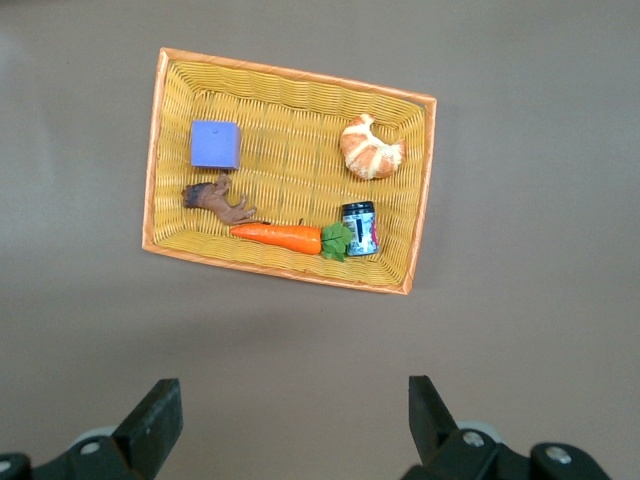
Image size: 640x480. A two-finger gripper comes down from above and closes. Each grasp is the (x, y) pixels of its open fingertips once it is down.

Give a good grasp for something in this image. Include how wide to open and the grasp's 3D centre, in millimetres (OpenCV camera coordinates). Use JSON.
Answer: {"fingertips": [[219, 119], [220, 177]], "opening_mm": 85, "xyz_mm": [-152, -138, 571]}

